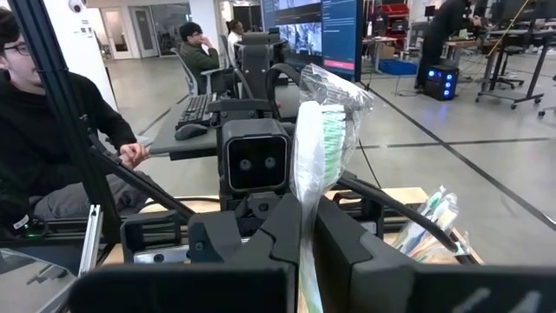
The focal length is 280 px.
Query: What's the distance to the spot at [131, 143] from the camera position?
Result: roughly 125.3 centimeters
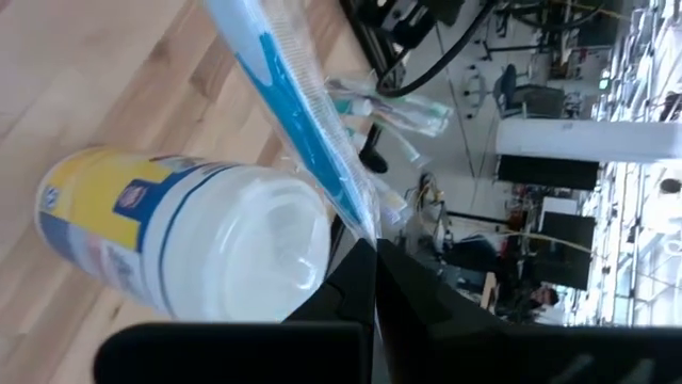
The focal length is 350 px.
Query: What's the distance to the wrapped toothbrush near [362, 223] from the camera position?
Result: roughly 10.3 centimeters
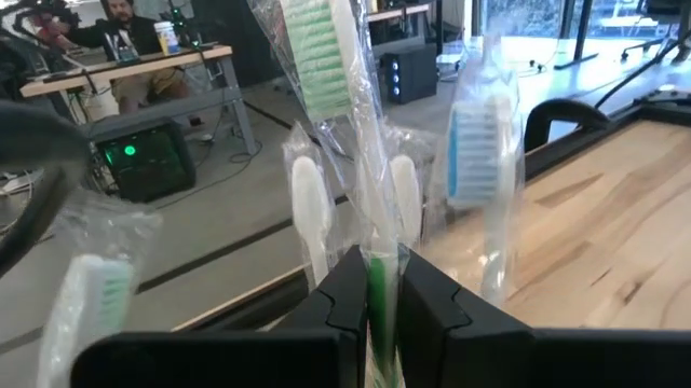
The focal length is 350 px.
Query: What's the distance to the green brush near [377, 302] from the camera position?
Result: roughly 8.3 centimeters
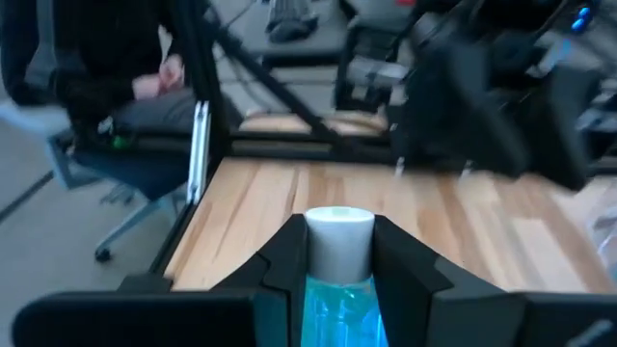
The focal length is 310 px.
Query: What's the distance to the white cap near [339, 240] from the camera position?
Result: roughly 8.9 centimeters
